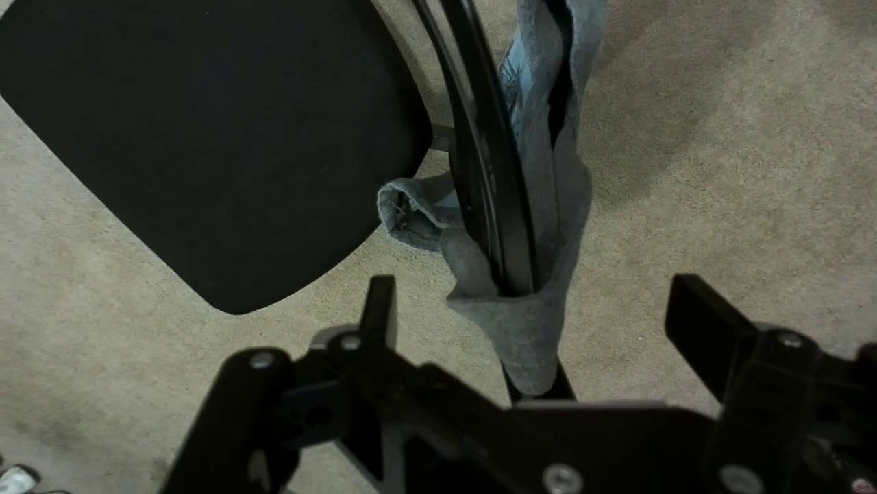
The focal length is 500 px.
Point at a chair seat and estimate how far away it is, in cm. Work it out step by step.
Pixel: (229, 112)
Opposite edges: (57, 156), (423, 156)
Size in pixels = 423 - 57 = 366 px
Real size ≈ 45.0 cm
Distance = focal length × real size / size in pixels = 500 × 45.0 / 366 = 61.5 cm
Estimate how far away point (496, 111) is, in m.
0.152
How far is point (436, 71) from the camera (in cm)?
99.8
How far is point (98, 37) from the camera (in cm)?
54.7
